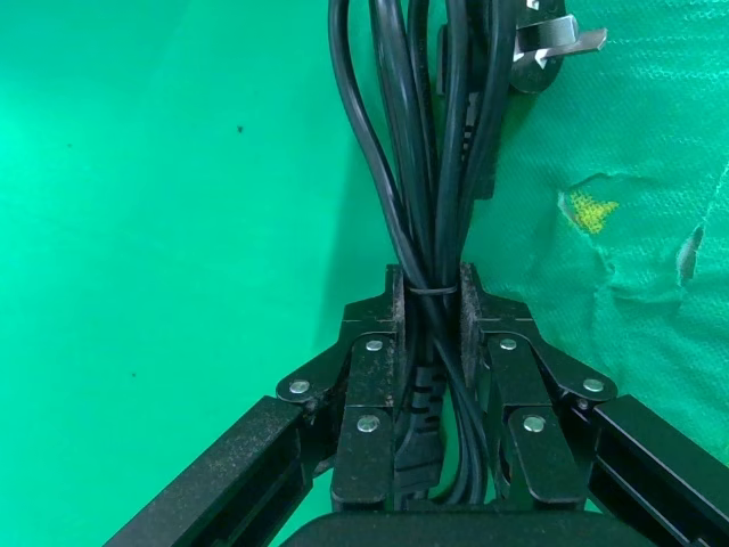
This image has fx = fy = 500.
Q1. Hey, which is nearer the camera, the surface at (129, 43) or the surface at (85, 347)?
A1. The surface at (129, 43)

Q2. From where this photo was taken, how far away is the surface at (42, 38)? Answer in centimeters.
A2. 23.2 cm

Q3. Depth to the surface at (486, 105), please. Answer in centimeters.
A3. 13.3 cm

